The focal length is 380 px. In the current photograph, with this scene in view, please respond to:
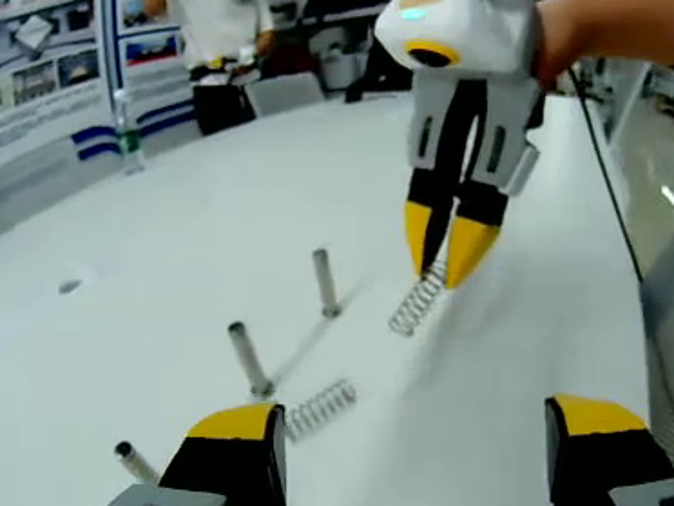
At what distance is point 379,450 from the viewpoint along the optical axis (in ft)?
0.652

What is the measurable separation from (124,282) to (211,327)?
17.4cm

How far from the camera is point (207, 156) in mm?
912

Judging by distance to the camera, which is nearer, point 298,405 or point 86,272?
point 298,405

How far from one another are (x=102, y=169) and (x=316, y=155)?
175.2 centimetres

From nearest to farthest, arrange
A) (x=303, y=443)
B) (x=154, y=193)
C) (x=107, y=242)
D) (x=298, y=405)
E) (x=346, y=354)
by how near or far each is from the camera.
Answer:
(x=303, y=443) < (x=298, y=405) < (x=346, y=354) < (x=107, y=242) < (x=154, y=193)

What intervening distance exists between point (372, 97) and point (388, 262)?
1.350m

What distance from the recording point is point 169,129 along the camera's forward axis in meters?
2.186

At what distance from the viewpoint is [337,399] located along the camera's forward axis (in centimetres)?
23.7

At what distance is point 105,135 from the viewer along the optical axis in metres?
1.848

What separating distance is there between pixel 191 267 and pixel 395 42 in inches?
13.45

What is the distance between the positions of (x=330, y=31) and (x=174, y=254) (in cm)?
244.2

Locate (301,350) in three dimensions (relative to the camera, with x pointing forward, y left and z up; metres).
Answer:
(0.284, 0.028, -0.073)

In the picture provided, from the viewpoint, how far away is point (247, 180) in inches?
26.88

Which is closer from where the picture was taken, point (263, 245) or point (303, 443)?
point (303, 443)

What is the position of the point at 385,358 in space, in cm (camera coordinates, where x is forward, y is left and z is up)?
(26.4, -3.2, -7.5)

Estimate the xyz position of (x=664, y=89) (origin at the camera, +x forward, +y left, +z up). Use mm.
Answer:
(3722, -4706, 2379)

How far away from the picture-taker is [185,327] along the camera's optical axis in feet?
1.067

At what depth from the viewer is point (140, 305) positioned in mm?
364

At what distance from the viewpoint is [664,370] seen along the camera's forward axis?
0.683ft

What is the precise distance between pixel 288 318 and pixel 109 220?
0.490m

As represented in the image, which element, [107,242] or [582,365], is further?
[107,242]

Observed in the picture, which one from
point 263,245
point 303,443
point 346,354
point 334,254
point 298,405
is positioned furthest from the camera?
point 263,245
